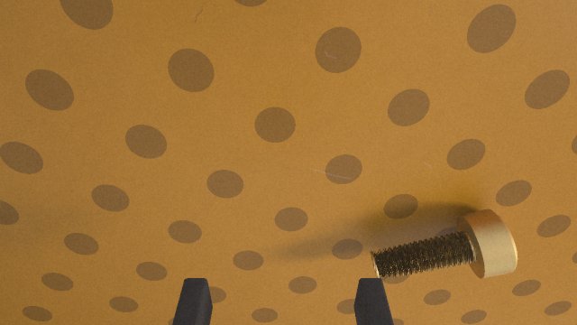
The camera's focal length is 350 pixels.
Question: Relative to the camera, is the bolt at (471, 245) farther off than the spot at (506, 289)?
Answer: no

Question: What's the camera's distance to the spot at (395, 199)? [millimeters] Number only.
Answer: 172

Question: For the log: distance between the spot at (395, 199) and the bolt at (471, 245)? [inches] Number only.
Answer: 1.6

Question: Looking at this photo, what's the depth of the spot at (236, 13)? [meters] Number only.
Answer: 0.120

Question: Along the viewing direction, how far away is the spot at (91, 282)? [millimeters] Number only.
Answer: 201

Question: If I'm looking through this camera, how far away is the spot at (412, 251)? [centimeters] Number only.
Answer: 17.1

